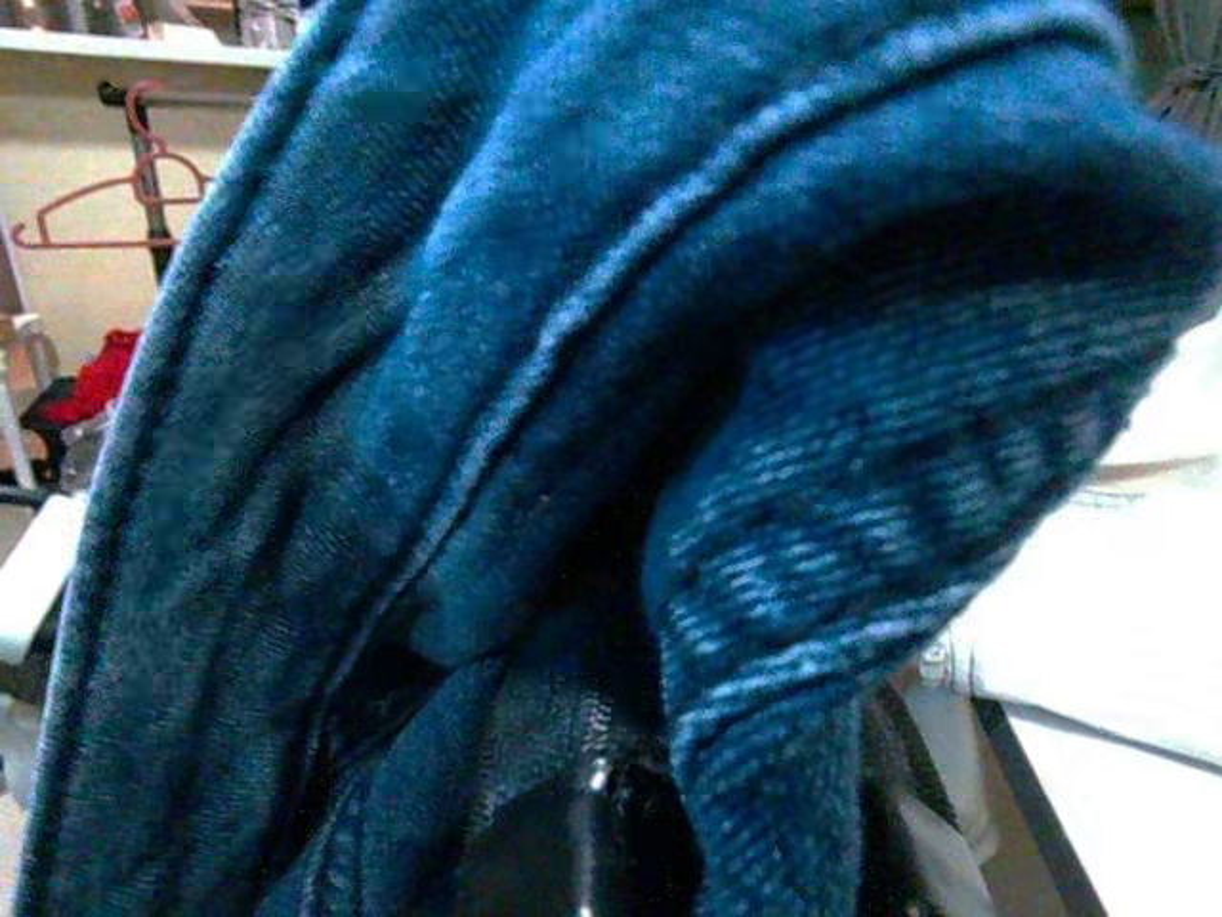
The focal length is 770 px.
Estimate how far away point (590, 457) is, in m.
0.063
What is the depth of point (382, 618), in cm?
8.6
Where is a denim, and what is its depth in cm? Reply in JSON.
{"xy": [503, 396], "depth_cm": 6.2}
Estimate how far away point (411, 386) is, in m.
0.067
